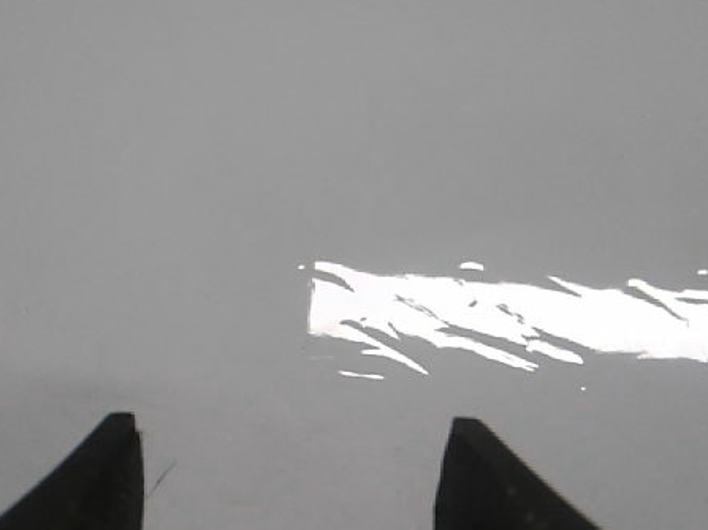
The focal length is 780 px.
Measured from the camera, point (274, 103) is 0.276 m away.
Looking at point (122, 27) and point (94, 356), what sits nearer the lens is point (94, 356).
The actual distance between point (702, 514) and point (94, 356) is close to 0.184 m.
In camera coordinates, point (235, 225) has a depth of 0.255 m.
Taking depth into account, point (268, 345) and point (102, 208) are 0.073 m apart.
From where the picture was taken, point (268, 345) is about 0.241 m away.
